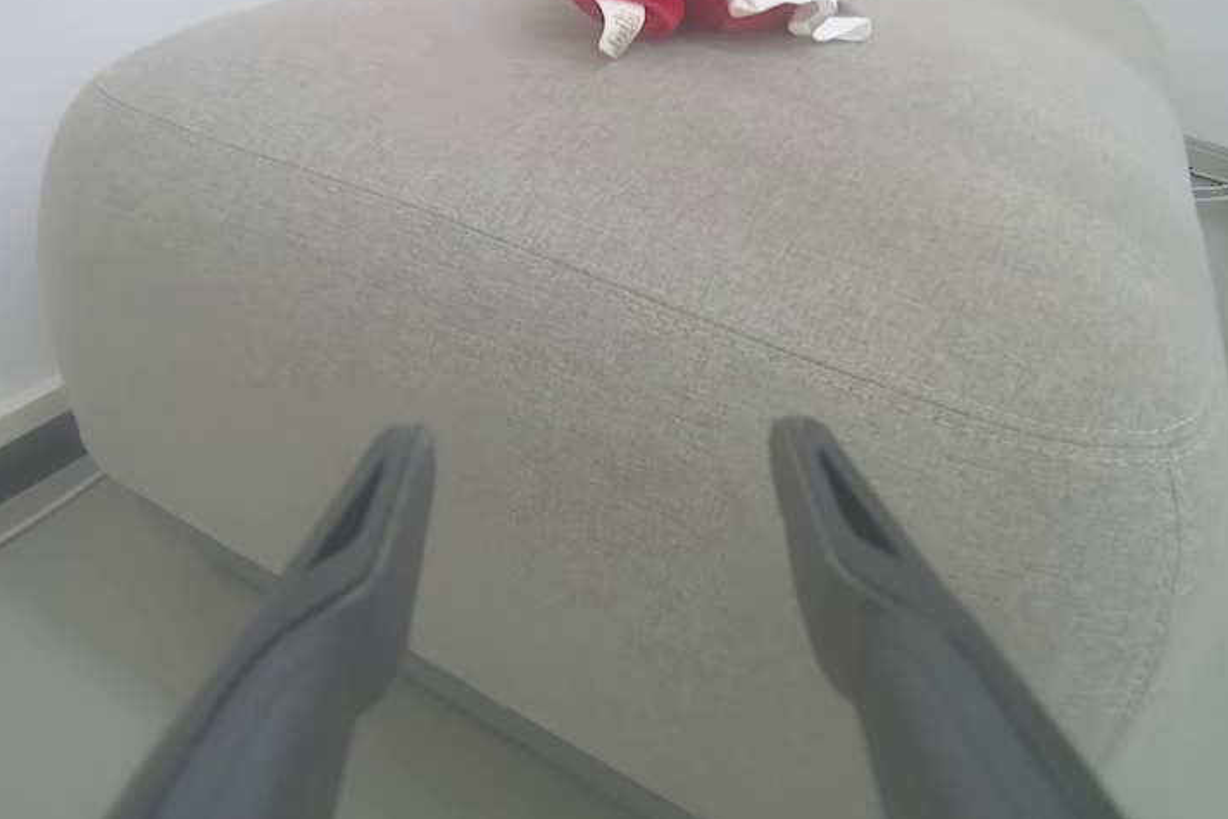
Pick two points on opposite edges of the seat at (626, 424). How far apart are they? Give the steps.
Real size: about 50.2 cm
Edge pixels: (154, 504), (1219, 326)
Size in pixels = sqrt((1219 - 154)^2 + (504 - 326)^2) = 1080 px
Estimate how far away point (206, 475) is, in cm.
41.7
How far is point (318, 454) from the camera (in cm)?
36.6
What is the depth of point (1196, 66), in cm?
135.6
